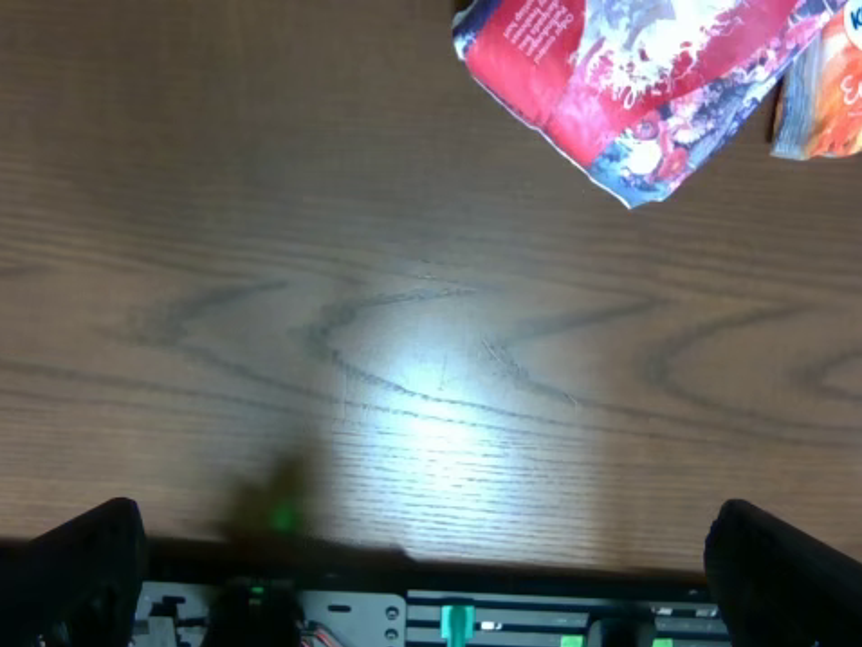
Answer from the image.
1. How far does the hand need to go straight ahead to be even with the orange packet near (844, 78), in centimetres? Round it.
~22 cm
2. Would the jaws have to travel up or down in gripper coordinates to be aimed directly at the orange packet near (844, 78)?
up
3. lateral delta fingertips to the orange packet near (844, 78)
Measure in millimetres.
194 mm to the right
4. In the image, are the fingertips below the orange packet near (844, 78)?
yes
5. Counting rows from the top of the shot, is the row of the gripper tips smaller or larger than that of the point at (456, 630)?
smaller
